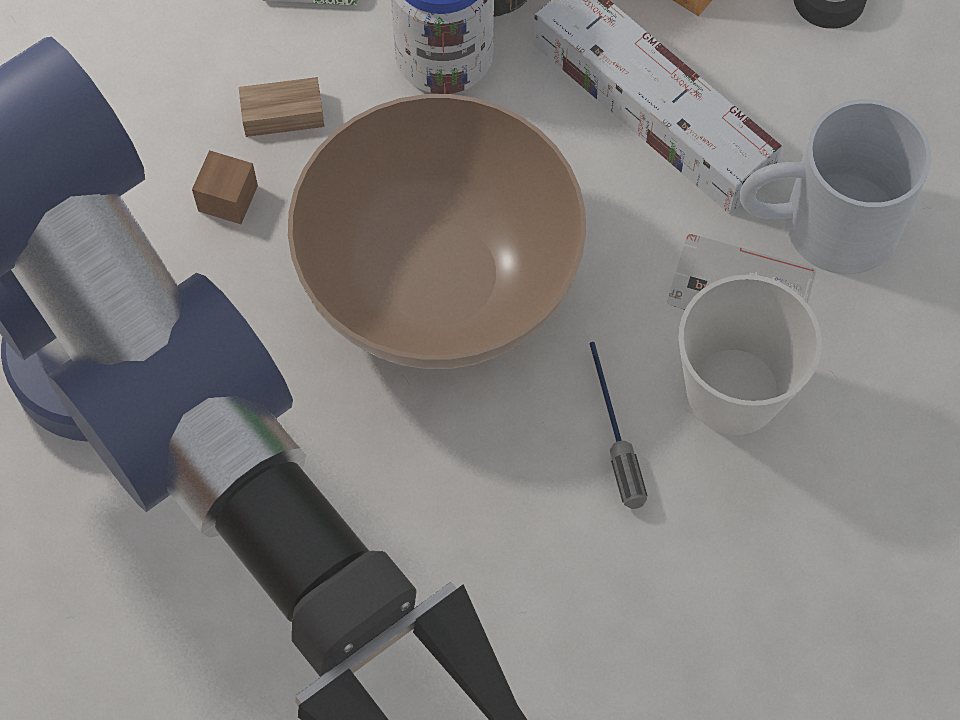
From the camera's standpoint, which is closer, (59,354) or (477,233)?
(59,354)

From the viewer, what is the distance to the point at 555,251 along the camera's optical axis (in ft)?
4.016

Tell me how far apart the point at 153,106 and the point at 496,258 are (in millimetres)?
260

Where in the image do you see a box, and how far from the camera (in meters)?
(655,95), 1.261 meters

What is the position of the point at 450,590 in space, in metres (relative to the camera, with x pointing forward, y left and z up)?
(0.933, 0.014, -0.112)

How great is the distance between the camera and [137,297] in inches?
36.67

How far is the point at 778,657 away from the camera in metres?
1.153

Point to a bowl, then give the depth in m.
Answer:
(437, 230), 1.262 m

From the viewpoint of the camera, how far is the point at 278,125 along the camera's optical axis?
50.65 inches

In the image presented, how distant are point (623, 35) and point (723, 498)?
0.319m

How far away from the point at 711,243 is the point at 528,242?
0.121 meters

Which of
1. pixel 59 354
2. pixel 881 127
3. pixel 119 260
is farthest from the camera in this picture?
pixel 881 127

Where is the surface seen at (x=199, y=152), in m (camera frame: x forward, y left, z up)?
(1.289, 0.188, 0.139)

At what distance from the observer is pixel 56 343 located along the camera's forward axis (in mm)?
1122

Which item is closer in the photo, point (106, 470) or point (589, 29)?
point (106, 470)

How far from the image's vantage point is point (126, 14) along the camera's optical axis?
4.372 ft

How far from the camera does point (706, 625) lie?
3.807 ft

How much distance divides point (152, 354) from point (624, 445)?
1.181 ft

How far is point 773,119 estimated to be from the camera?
129.9 cm
